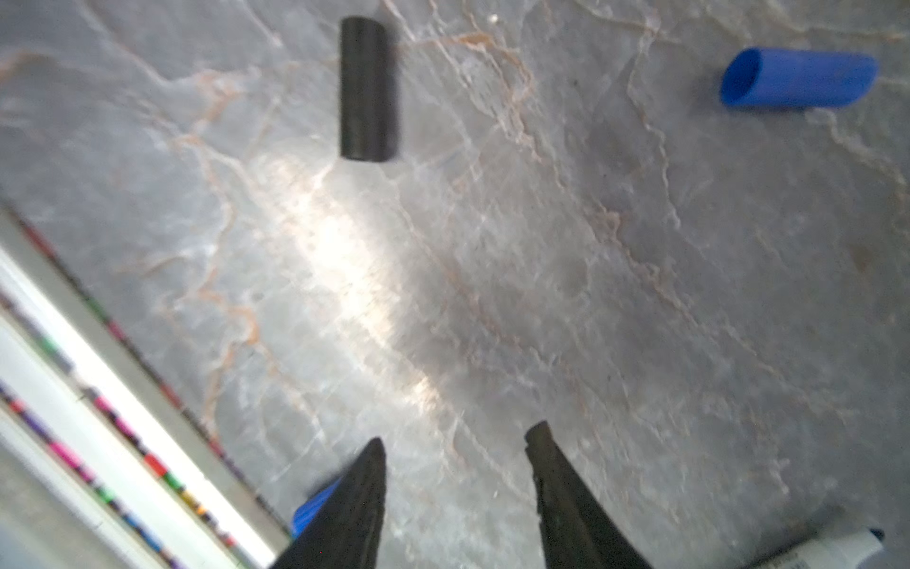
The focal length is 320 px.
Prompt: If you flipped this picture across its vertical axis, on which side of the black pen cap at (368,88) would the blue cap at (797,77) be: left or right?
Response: left

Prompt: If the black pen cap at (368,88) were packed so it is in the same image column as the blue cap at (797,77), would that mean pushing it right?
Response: yes

